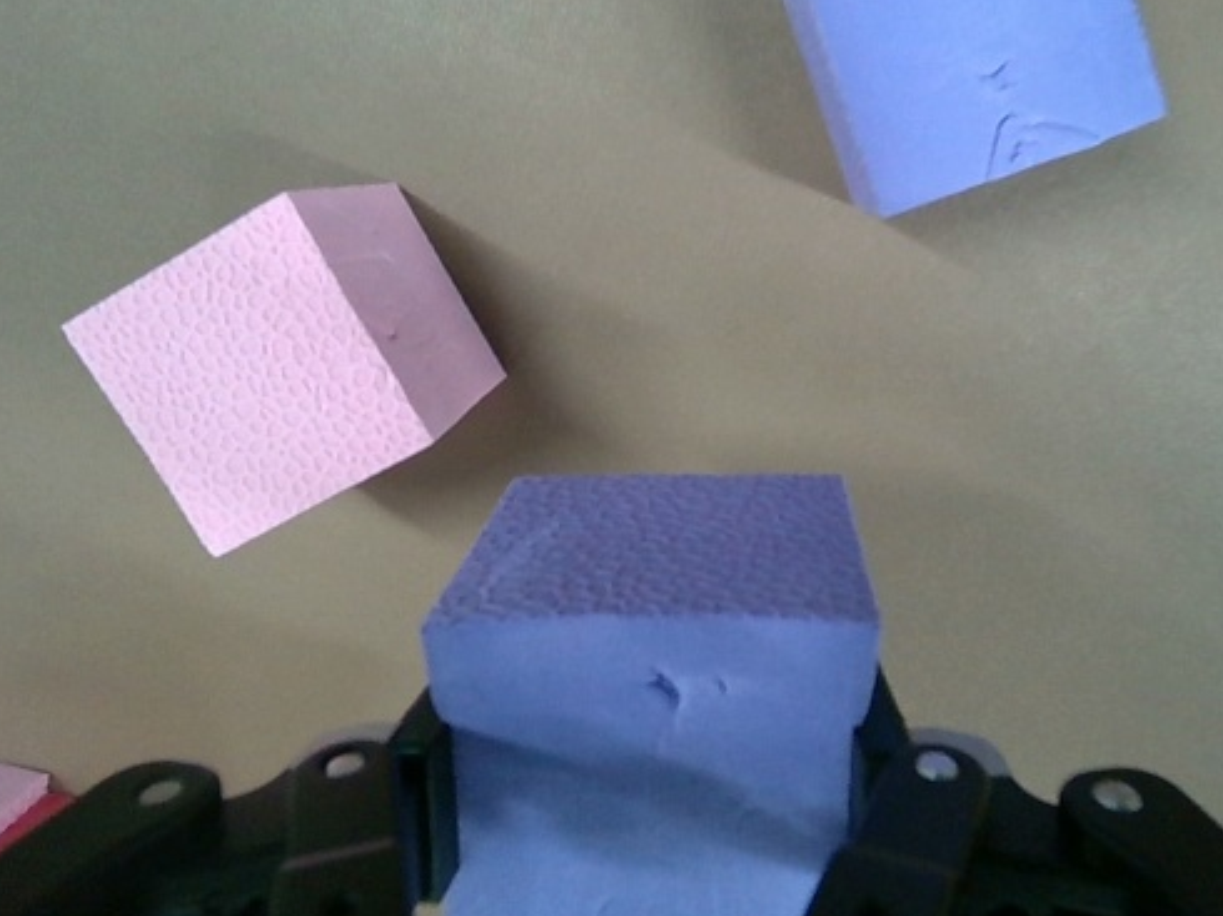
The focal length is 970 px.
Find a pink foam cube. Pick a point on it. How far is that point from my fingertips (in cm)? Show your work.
Where the fingertips would meet: pixel (665, 711), depth: about 16.4 cm
Pink foam cube: pixel (285, 365), depth: about 20.5 cm
Forward = object depth - fingertip depth = 20.5 - 16.4 = 4.1 cm
Right of the fingertips: about -8.3 cm
Down from the fingertips: about -5.8 cm
Total distance = sqrt(forward^2 + right^2 + down^2) = sqrt(4.1^2 + (-8.3)^2 + (-5.8)^2) = 10.9 cm
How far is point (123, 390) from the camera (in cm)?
20.8
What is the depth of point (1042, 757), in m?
0.283
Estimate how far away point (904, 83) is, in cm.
19.1
